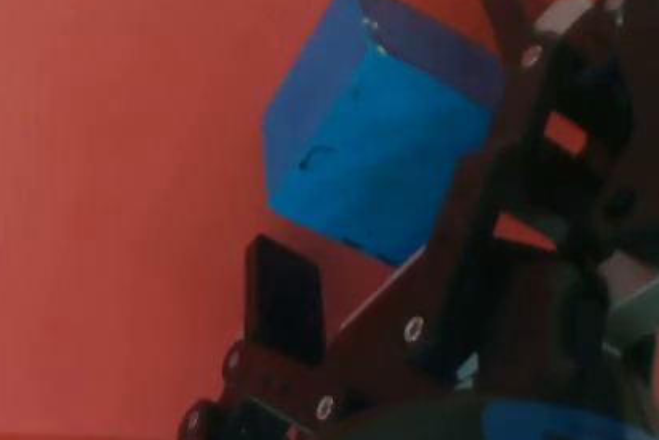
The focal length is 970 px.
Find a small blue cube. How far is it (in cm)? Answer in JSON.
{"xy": [389, 95], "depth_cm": 22.1}
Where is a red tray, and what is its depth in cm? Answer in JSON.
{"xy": [23, 56], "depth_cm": 26.8}
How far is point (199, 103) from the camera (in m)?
0.277
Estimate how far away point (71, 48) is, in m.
0.267
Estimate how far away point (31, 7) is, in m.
0.260
